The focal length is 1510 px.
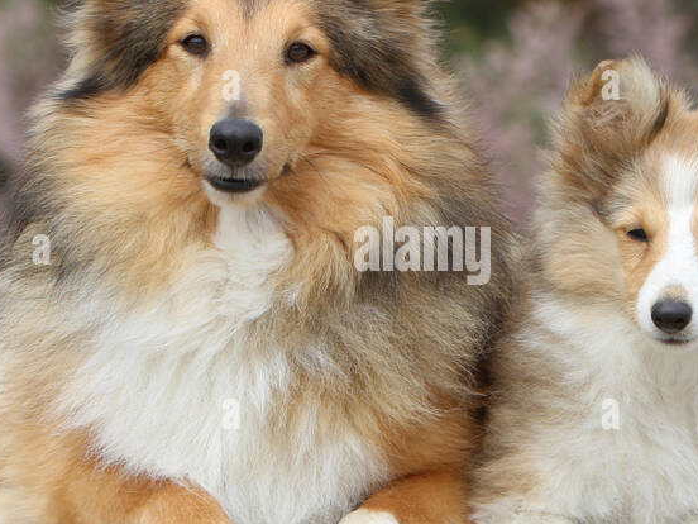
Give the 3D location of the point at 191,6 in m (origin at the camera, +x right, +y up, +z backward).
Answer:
(-0.42, 0.69, -4.13)

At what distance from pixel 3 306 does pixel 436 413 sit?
4.33 ft

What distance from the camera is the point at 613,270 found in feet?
12.9

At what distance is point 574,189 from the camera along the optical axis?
410 cm

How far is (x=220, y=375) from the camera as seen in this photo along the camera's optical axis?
13.1ft

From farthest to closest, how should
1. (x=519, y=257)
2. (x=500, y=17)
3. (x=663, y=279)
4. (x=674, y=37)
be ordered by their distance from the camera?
1. (x=500, y=17)
2. (x=674, y=37)
3. (x=519, y=257)
4. (x=663, y=279)

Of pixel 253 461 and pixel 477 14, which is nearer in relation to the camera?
pixel 253 461

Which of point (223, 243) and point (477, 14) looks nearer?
point (223, 243)

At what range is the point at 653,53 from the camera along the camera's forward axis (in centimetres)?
638

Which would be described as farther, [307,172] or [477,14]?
[477,14]

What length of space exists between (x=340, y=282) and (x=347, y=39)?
2.25 ft

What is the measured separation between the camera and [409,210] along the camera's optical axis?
4199 millimetres

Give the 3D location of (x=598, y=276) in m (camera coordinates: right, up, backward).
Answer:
(0.66, -0.04, -3.95)

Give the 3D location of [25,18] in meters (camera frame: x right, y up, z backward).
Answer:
(-1.49, 1.13, -7.13)

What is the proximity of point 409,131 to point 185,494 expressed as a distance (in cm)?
119

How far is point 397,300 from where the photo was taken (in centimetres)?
417

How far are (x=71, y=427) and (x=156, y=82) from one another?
96 centimetres

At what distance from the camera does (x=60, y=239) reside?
422 cm

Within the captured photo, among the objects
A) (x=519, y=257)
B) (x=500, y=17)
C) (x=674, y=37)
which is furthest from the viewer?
(x=500, y=17)

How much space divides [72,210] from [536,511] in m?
1.50

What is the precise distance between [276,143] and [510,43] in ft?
25.6

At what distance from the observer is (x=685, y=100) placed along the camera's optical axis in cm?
437

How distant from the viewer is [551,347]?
13.2 feet
